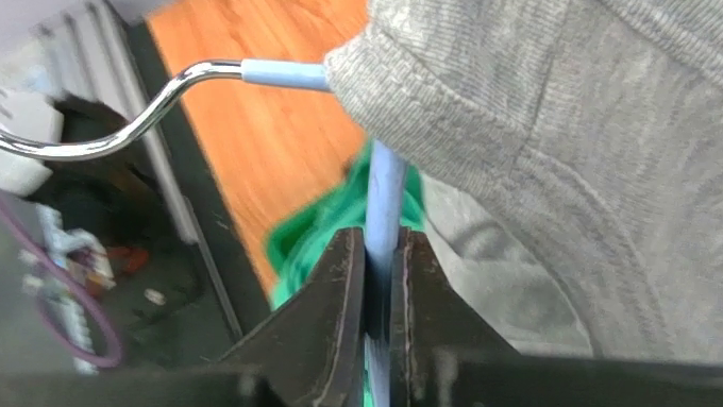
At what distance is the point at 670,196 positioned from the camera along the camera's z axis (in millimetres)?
121

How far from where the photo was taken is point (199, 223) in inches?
24.78

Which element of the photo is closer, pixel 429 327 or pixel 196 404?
pixel 196 404

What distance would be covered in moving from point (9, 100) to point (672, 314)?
0.474 m

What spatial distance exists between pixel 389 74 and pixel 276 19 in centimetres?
63.3

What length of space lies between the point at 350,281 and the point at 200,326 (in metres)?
0.496

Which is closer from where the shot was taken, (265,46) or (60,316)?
(60,316)

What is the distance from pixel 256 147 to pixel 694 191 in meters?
0.549

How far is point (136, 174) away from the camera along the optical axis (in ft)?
2.029

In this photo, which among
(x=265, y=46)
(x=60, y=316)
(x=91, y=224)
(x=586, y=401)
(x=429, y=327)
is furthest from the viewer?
(x=265, y=46)

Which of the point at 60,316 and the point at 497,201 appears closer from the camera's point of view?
the point at 497,201

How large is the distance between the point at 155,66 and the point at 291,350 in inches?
27.53

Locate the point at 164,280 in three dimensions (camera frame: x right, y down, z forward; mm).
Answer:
(-168, 65, 595)

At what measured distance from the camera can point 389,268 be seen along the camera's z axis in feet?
0.385

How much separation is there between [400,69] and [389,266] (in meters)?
0.034

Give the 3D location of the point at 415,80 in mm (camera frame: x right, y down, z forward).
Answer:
(8, -19, 106)

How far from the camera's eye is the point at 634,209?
120 millimetres

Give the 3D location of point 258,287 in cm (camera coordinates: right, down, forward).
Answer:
(-8.6, 7.0, 58.7)

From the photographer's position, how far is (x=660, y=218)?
0.400 feet

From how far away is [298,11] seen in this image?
0.709 metres

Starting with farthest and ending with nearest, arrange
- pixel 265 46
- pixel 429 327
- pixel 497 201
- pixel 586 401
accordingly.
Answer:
pixel 265 46, pixel 497 201, pixel 429 327, pixel 586 401

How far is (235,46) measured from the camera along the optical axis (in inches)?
27.90

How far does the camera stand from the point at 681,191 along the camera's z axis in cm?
12.1
